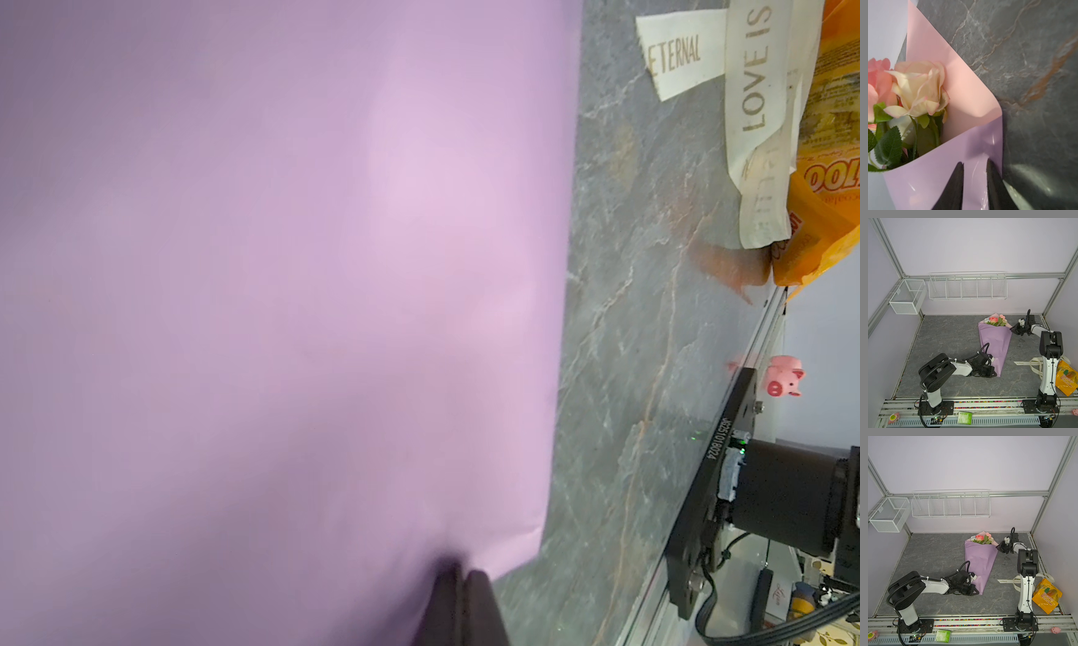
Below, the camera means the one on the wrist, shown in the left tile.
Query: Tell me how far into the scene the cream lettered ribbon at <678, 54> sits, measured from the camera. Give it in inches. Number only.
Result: 6.3
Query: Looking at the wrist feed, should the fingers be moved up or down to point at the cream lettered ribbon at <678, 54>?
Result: up
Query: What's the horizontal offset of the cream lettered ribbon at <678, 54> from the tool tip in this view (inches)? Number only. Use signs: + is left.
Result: -3.5
